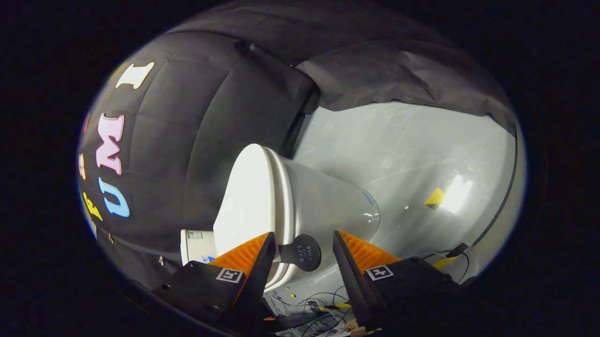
Measured in 3D, the distance from the black cloth wall located at (197, 140) to point (186, 121) is 11.3cm.
Measured in 3D, the distance from point (420, 205) to point (320, 98) is 77.1cm.
Measured in 3D, the distance from point (317, 100) to point (213, 134) is 60.9cm.
